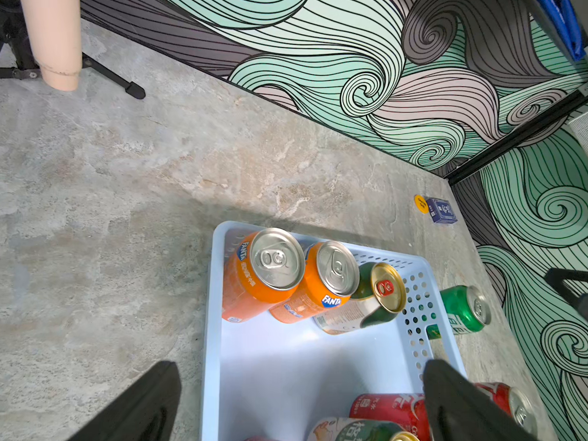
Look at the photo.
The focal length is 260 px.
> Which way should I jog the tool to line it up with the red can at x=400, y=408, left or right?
right
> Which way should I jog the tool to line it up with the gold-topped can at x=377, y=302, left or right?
right
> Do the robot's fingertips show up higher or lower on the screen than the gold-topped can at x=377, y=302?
lower
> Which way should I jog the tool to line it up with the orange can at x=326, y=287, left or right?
right
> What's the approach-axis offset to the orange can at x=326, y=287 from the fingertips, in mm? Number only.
128
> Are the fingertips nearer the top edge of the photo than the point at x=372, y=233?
no
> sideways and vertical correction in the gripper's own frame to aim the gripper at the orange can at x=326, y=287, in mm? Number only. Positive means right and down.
(24, 67)
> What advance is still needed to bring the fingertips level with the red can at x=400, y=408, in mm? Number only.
93
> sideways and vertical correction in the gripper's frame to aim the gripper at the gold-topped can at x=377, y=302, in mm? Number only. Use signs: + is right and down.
(81, 98)
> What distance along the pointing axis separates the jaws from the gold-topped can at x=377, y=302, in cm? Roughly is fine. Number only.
14
